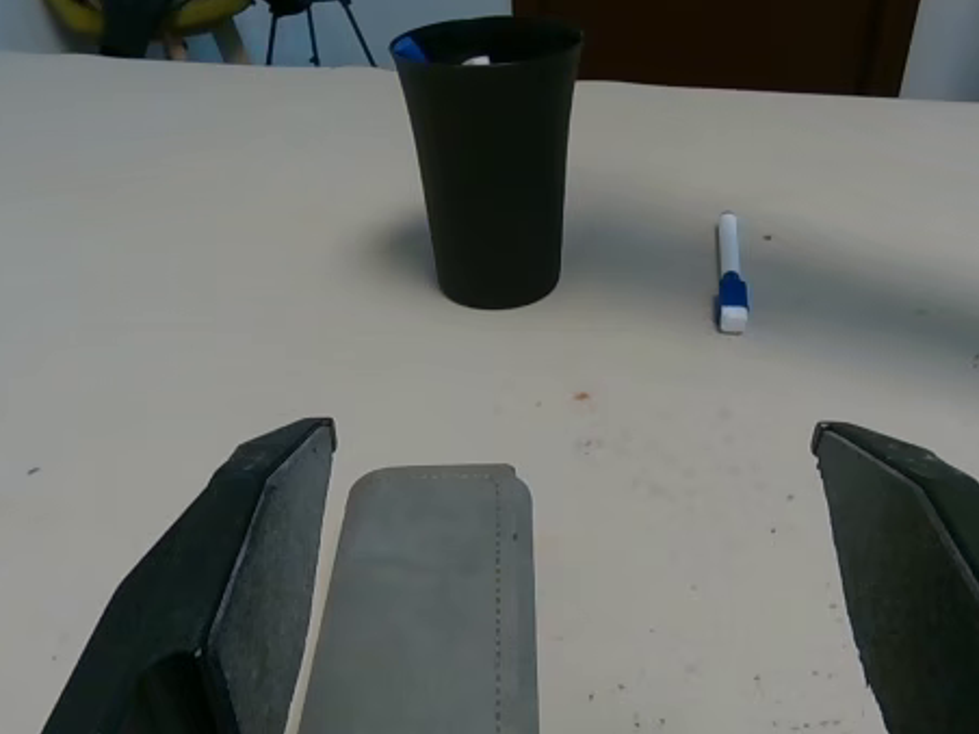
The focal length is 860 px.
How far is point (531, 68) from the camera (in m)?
0.326
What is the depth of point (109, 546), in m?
0.281
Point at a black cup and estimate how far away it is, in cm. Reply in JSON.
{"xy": [490, 124], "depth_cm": 33.7}
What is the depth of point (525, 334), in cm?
37.6
